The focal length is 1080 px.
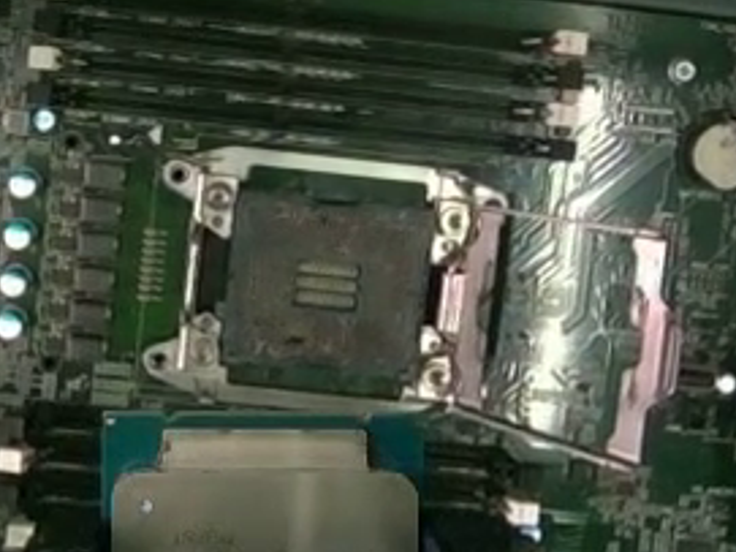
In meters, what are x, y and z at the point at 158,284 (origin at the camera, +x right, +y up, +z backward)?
(-0.062, -0.003, -0.318)

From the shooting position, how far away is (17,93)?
0.995 ft

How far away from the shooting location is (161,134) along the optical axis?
31.2 cm

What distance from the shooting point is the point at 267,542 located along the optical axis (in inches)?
6.06

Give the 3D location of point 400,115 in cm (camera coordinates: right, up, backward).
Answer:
(0.9, 4.8, -32.2)

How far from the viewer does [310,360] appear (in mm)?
327

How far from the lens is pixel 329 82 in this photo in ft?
1.040

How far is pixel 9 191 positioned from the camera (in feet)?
1.007

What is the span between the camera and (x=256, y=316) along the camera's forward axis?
0.322 metres

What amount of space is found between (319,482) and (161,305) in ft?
0.575

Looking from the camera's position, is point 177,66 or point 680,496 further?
point 680,496

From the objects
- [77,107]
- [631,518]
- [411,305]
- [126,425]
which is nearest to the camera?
[126,425]

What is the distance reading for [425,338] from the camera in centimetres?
33.4

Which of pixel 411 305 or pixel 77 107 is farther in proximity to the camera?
pixel 411 305

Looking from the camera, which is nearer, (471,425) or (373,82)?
(373,82)

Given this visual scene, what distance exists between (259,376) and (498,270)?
3.09 inches

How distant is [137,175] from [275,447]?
0.174m

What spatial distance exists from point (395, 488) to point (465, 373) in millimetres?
171

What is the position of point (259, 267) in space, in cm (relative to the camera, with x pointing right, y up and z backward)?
(-3.2, 0.2, -32.0)

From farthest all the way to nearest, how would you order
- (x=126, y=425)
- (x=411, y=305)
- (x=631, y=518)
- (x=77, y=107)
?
(x=631, y=518) → (x=411, y=305) → (x=77, y=107) → (x=126, y=425)

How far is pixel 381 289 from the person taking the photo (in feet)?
1.075

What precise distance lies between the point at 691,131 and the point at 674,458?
0.100m

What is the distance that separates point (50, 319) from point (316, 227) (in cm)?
8.4
